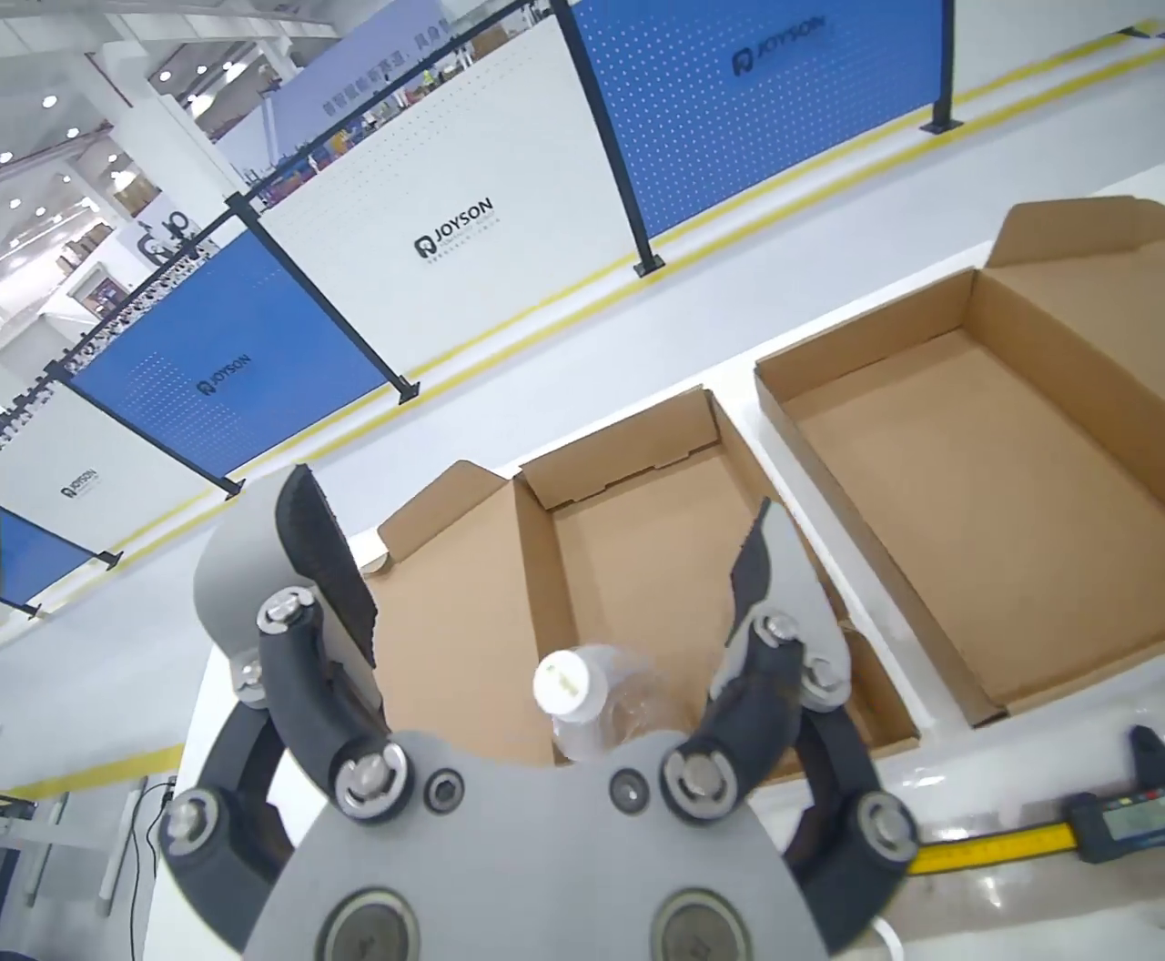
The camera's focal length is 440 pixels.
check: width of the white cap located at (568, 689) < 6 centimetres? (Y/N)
Y
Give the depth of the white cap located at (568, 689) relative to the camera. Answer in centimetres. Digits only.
20.1
